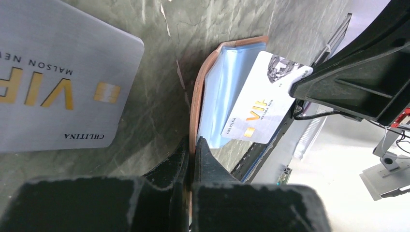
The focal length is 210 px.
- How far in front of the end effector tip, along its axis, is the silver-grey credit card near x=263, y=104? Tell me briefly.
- 0.050 metres or so.
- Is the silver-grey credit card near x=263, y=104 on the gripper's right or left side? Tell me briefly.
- Right, no doubt.
